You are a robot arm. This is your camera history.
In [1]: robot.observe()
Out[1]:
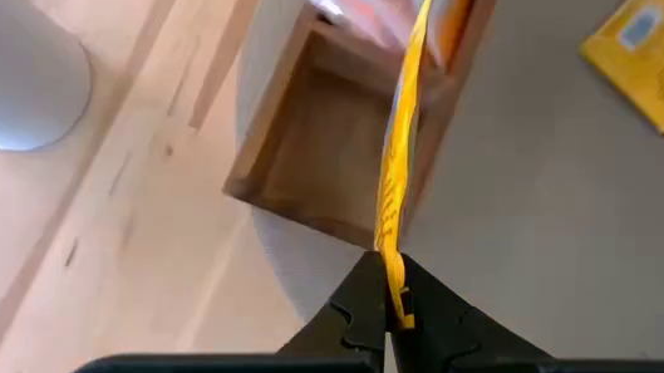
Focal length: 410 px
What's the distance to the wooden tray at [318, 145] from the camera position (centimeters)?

22.7 centimetres

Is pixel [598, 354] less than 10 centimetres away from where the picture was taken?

no

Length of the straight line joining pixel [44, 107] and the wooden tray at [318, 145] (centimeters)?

13.6 centimetres

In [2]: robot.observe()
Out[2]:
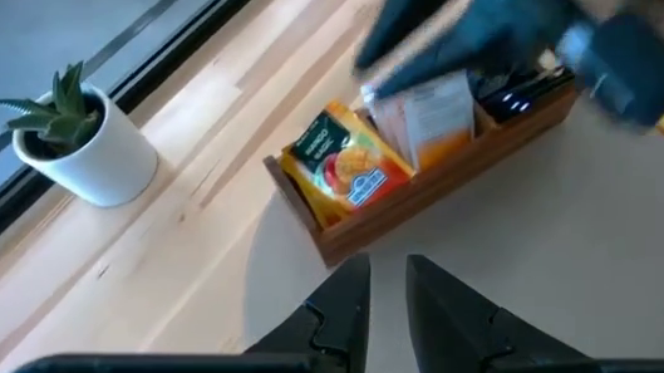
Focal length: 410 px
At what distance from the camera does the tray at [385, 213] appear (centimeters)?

29.8 centimetres

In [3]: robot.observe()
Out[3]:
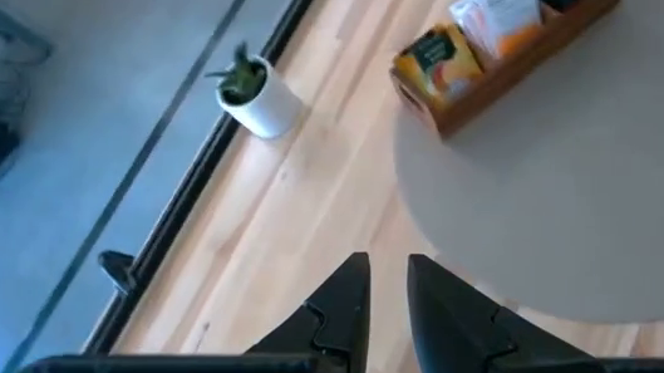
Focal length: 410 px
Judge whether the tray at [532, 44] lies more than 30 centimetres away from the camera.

yes

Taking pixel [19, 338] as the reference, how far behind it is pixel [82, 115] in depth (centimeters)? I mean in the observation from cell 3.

46.7 centimetres

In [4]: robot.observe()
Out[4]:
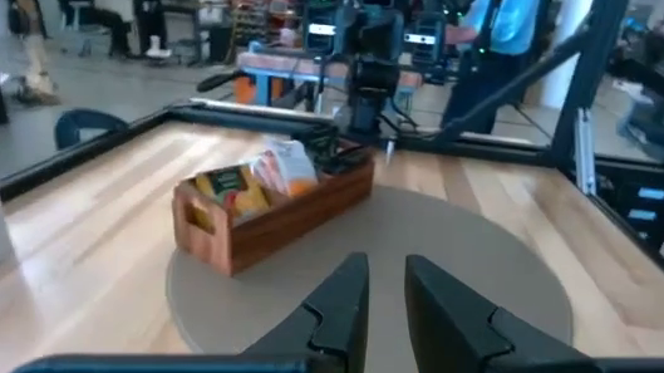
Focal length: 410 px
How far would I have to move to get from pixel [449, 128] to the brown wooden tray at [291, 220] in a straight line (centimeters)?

43.5 centimetres

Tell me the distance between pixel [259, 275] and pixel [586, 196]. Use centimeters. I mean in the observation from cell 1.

19.2 centimetres

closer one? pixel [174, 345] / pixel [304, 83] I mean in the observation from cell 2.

pixel [174, 345]

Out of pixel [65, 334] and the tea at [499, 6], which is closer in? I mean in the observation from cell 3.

the tea at [499, 6]

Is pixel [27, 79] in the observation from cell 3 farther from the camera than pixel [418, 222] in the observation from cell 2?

yes

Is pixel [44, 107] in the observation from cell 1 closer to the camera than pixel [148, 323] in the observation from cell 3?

yes

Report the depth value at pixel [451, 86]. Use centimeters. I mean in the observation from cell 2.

28.5 centimetres

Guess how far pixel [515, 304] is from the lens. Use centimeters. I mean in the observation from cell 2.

28.2 centimetres

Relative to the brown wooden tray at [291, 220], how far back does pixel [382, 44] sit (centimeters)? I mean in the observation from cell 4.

10.1 centimetres

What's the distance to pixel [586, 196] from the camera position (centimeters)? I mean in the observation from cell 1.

22.6 centimetres

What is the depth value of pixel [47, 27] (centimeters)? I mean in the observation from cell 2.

197.5 centimetres

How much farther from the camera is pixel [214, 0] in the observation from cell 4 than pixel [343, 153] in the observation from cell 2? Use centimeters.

379.9 centimetres

